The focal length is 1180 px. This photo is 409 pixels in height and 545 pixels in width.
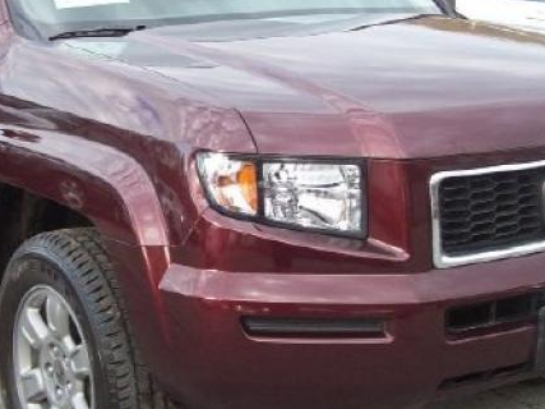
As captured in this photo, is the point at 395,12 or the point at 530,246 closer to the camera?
the point at 530,246

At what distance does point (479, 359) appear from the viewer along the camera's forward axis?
293 cm

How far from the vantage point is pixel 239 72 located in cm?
313

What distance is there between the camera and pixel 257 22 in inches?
150

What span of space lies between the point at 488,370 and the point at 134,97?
1118 mm

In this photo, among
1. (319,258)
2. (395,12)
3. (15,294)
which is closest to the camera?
(319,258)

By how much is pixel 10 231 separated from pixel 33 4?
2.33 ft

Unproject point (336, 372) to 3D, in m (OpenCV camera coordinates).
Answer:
(0.15, 0.40, 2.83)

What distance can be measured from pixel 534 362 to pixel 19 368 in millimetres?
1473

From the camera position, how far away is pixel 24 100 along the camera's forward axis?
11.1ft

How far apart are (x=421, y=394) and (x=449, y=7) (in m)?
2.06

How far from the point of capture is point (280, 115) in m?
2.86

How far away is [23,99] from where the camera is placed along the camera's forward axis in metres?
3.38

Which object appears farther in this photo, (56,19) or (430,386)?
(56,19)

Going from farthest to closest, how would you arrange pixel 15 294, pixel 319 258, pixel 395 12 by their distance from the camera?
pixel 395 12 > pixel 15 294 > pixel 319 258

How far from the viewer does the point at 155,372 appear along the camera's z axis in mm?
2943

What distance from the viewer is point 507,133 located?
2.97 metres

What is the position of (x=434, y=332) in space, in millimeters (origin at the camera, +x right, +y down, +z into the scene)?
(381, 301, 2831)

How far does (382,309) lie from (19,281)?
1.13 m

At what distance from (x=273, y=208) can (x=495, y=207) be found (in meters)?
0.57

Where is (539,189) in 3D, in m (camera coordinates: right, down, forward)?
(0.67, -0.04, 3.02)

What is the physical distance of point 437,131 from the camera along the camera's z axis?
2.90m

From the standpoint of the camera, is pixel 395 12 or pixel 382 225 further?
pixel 395 12
